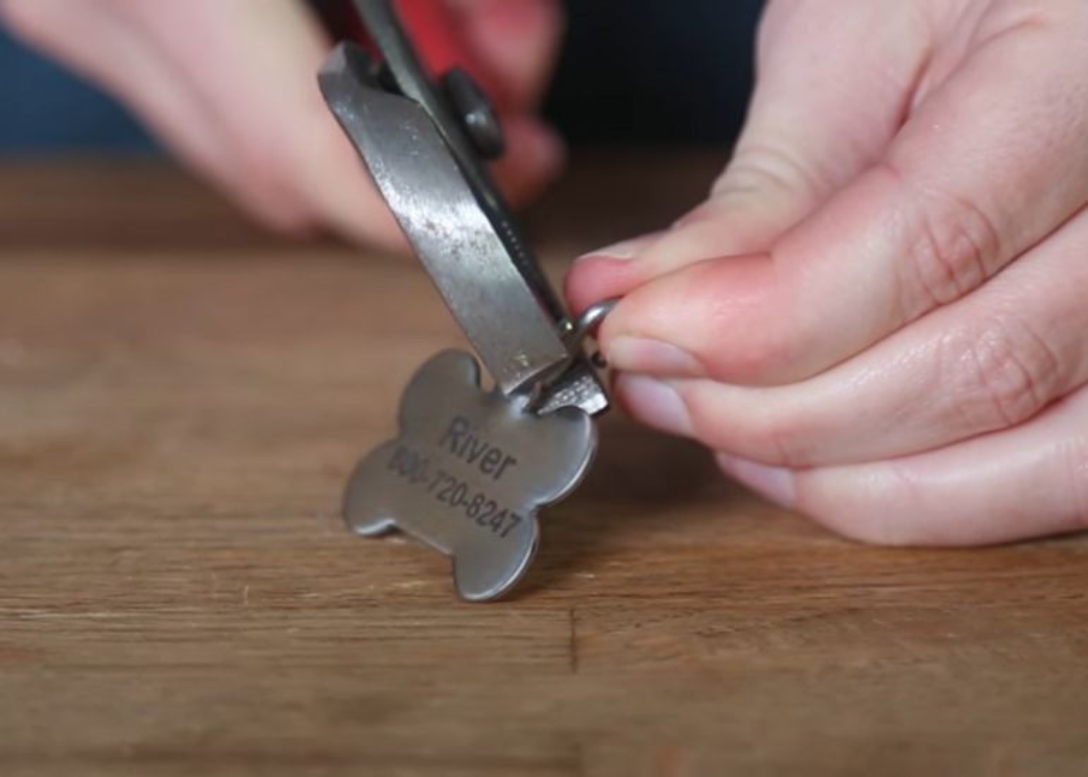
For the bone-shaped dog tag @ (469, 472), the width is 0.034 m.
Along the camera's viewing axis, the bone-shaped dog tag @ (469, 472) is 0.307 m out.
